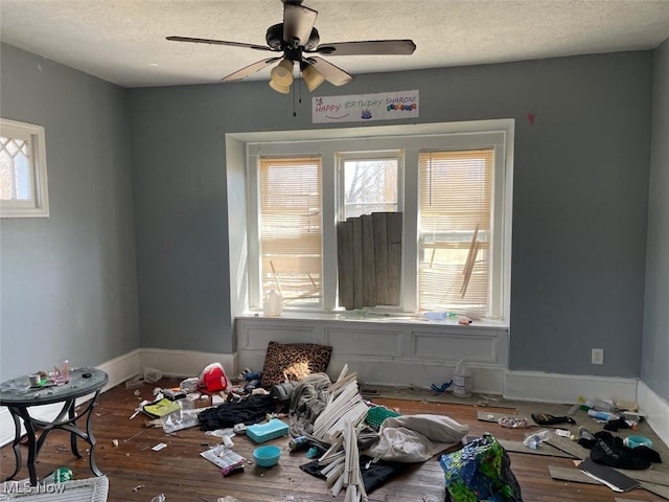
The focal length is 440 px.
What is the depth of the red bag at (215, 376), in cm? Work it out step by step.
Opposite edges: (198, 383), (230, 383)
True span ≈ 27.6 cm
Span in pixels = 230 − 198 = 32 px
Depth = focal length × true span ÷ span in pixels = 440 × 27.6 ÷ 32 = 379.5 cm
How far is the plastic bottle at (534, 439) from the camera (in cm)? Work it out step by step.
Opposite edges: (545, 429), (527, 448)
True span ≈ 16.9 cm
Span in pixels = √((545 − 527)² + (448 − 429)²) = 26 px
Depth = focal length × true span ÷ span in pixels = 440 × 16.9 ÷ 26 = 286.0 cm
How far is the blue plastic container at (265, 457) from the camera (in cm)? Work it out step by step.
Opposite edges: (252, 454), (281, 454)
True span ≈ 17.3 cm
Span in pixels = 281 − 252 = 29 px
Depth = focal length × true span ÷ span in pixels = 440 × 17.3 ÷ 29 = 262.5 cm
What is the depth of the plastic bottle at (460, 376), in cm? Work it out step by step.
Opposite edges: (462, 359), (461, 397)
True span ≈ 30.8 cm
Span in pixels = √((462 − 461)² + (397 − 359)²) = 38 px
Depth = focal length × true span ÷ span in pixels = 440 × 30.8 ÷ 38 = 356.6 cm
